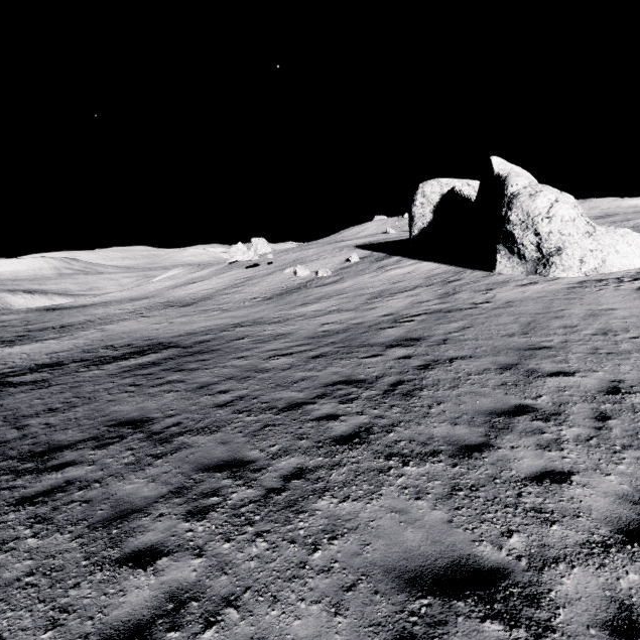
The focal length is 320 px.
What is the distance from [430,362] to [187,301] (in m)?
38.0

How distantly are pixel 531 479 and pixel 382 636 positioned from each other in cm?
313

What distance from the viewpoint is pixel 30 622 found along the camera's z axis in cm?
353

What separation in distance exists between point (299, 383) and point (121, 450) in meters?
4.68

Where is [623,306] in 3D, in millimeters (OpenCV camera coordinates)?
(11444, -493, 12181)

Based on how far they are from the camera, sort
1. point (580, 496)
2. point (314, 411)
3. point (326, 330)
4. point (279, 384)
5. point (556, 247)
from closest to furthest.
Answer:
point (580, 496), point (314, 411), point (279, 384), point (326, 330), point (556, 247)

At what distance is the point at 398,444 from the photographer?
599 cm

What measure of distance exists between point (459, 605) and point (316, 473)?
270 cm

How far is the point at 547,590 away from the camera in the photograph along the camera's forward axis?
3274 mm

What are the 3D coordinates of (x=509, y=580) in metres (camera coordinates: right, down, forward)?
(2.00, 2.75, 3.40)

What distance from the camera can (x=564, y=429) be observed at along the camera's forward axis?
583 cm

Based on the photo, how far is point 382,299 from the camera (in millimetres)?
20383

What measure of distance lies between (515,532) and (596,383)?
17.2 feet

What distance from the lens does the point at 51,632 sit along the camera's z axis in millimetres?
3401

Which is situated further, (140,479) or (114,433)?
(114,433)

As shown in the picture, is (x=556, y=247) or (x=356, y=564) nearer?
(x=356, y=564)

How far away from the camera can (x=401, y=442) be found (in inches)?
238

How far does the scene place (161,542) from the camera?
443cm

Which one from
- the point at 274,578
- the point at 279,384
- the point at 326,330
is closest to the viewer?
the point at 274,578

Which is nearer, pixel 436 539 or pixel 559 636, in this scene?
pixel 559 636

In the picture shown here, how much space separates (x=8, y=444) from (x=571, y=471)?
12.3m

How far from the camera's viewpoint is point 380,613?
3.24m

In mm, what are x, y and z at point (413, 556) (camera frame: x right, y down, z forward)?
(1101, 2782, 3784)
